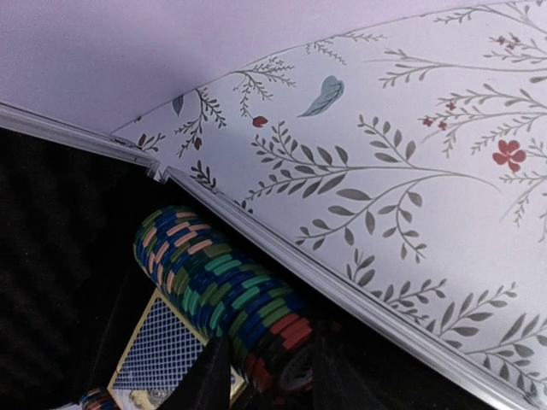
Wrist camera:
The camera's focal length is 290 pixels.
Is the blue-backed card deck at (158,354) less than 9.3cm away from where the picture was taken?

No.

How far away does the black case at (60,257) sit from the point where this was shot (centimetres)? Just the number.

11.6

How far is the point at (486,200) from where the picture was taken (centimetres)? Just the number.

9.6

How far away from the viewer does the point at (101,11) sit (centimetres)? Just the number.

10.7

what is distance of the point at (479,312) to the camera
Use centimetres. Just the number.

9.0

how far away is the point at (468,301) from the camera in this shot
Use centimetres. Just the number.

9.3

